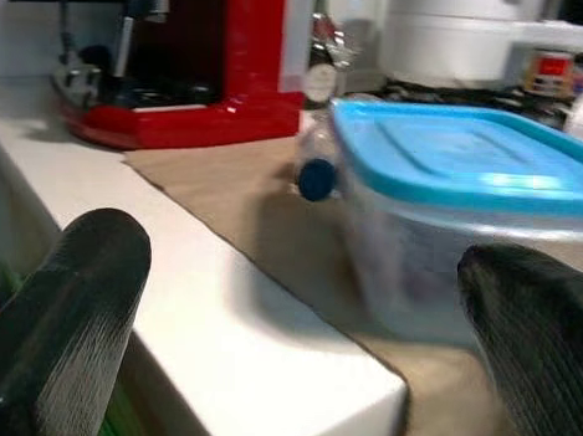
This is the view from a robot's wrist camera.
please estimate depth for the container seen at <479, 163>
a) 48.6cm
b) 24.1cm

b) 24.1cm

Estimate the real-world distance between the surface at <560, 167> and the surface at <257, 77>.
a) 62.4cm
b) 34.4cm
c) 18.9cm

b) 34.4cm

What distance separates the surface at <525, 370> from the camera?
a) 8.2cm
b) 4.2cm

a) 8.2cm

